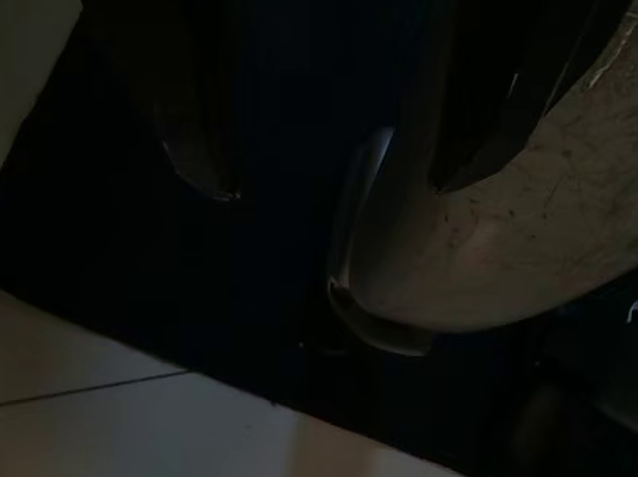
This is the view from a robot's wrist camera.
The point at (531, 102) is at a depth of 8 centimeters.
Measured from the camera, the point at (172, 338) is 60 centimeters away.
The point at (172, 338) and the point at (535, 107) are 56 centimeters apart.
